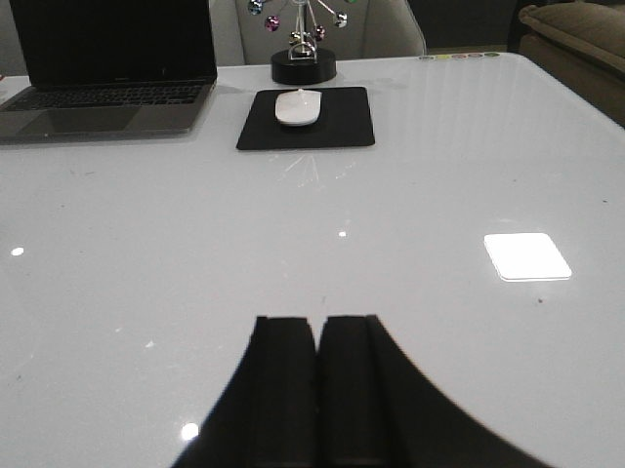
I'm checking: the spot at pixel (142, 330) further than 80 centimeters from the camera?
[a] No
[b] Yes

a

What's the as-the-crow-flies distance from the spot at pixel (456, 442) to the spot at pixel (389, 233)?
[a] 34.5 centimeters
[b] 22.5 centimeters

a

Is the spot at pixel (456, 442) further away from the camera than the spot at pixel (389, 233)?
[a] No
[b] Yes

a

I'd like to know how much farther the spot at pixel (322, 189) is than the spot at pixel (192, 247) from where the camera is.
[a] 7.0 centimeters
[b] 2.7 centimeters
[c] 4.4 centimeters

a

Farther one, the spot at pixel (619, 424) or the spot at pixel (109, 371)?
[a] the spot at pixel (109, 371)
[b] the spot at pixel (619, 424)

a

How distant is the spot at pixel (619, 424) from the spot at pixel (192, 247)?
[a] 31.7 centimeters
[b] 12.2 centimeters
[c] 19.6 centimeters

a

